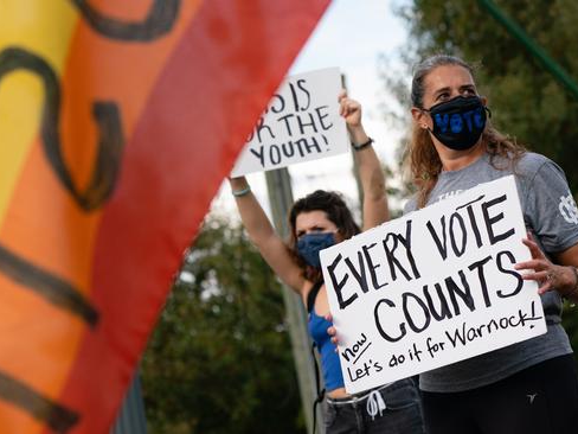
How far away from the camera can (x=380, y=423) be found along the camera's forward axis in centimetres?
556

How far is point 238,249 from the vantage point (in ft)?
118

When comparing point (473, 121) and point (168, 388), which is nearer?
point (473, 121)

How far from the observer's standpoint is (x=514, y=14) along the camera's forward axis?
29.6 metres

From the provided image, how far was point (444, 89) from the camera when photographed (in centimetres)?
462

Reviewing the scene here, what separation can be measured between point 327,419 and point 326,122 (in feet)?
7.35

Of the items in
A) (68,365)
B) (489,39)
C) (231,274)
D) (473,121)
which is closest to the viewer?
(68,365)

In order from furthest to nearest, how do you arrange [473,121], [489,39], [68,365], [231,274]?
[231,274], [489,39], [473,121], [68,365]

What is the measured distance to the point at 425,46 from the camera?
1171 inches

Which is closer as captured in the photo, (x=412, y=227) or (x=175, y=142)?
(x=175, y=142)

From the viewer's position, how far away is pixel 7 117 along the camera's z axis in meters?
2.73

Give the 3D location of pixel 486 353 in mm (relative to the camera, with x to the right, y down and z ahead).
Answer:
(555, 385, 4438)

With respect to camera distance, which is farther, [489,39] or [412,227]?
[489,39]

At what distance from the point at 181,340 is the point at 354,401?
31.2 metres

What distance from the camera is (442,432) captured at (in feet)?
14.5

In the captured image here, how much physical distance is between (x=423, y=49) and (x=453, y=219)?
25.2 metres

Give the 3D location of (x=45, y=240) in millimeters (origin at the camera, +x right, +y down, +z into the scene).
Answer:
(-418, 40, 2697)

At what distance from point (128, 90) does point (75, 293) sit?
381 millimetres

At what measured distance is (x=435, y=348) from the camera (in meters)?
4.55

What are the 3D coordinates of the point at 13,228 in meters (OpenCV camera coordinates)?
(-0.47, 0.02, 2.71)

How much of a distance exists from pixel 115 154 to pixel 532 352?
1887 mm

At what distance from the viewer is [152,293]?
9.07ft

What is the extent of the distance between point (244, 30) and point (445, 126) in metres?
1.73
